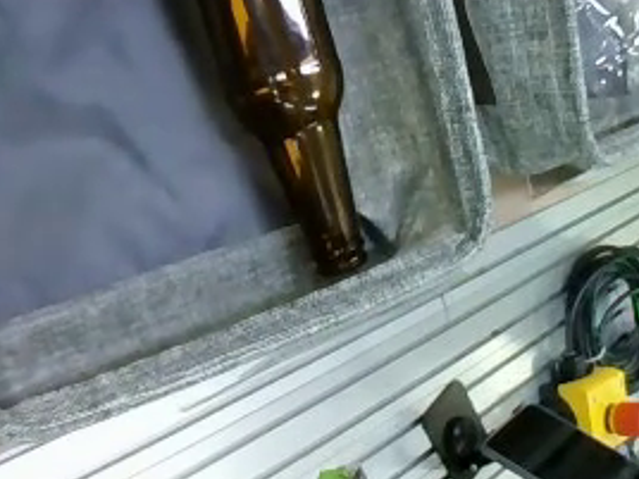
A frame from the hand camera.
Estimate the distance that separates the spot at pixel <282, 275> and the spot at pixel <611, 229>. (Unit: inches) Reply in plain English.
Going straight from the spot at pixel <282, 275> to the spot at pixel <611, 229> covers 24.3 in.
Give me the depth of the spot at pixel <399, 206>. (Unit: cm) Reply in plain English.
The range from the camera to the spot at pixel <399, 206> is 45.5 cm.
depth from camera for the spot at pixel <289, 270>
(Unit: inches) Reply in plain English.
The camera sees the spot at pixel <289, 270> at a depth of 16.7 in.
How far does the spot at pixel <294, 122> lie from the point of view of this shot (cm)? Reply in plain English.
The estimated depth of the spot at pixel <294, 122> from the camera is 40.3 cm.
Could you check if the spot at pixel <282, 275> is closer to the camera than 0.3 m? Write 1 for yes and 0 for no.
0
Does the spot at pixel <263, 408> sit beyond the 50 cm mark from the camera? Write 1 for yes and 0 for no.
1
